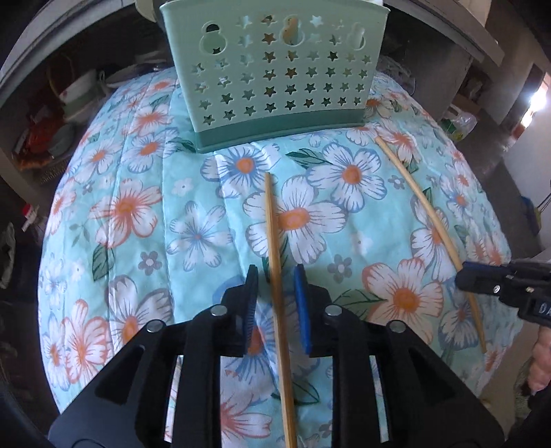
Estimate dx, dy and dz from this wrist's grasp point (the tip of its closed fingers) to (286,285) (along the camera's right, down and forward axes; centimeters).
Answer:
(0.6, 0.5, -0.6)

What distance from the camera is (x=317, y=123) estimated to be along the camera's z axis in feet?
0.627

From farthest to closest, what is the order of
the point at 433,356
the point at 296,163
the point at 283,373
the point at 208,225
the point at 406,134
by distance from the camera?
the point at 406,134, the point at 296,163, the point at 208,225, the point at 283,373, the point at 433,356

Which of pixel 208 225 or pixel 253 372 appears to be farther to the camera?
pixel 208 225

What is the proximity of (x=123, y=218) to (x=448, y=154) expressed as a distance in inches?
15.28

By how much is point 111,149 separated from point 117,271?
0.474 feet

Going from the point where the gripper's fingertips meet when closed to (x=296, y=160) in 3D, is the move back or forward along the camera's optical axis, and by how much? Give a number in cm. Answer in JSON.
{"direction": "forward", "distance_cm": 3.7}

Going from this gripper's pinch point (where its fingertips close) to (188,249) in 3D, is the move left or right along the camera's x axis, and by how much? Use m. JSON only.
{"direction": "left", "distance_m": 0.060}

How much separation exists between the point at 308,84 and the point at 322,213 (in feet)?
0.377

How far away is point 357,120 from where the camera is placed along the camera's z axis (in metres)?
0.201

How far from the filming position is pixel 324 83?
0.160m

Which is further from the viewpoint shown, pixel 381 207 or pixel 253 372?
pixel 381 207

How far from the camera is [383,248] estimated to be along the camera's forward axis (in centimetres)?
13.8

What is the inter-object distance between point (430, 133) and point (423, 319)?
0.855 feet

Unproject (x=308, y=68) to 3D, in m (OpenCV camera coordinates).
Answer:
(0.027, -0.127, 0.144)

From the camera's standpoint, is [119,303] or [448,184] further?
[448,184]

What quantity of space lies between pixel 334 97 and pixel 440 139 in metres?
0.204

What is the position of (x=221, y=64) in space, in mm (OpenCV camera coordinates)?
(-41, -115, 123)

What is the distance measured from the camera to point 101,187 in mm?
147

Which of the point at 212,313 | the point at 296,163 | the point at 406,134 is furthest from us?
the point at 406,134

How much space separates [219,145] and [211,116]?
0.098 feet

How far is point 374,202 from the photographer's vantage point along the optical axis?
6.08 inches

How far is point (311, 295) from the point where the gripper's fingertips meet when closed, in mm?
44

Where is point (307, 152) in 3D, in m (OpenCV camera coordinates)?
(0.026, -0.057, 0.172)

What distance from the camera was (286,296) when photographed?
0.397ft

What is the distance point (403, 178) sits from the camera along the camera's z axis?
6.69 inches

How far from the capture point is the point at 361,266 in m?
0.132
